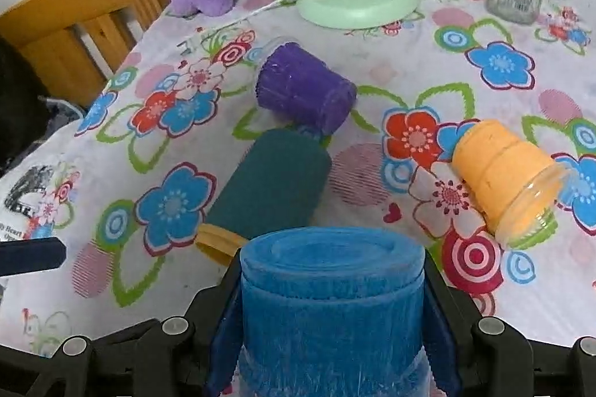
farther from lens, the orange cup @ column 514, row 181 or the purple cup @ column 295, row 86 = The purple cup.
gripper opening for the purple cup @ column 295, row 86 = 57 mm.
object length the purple cup @ column 295, row 86 = 88 mm.
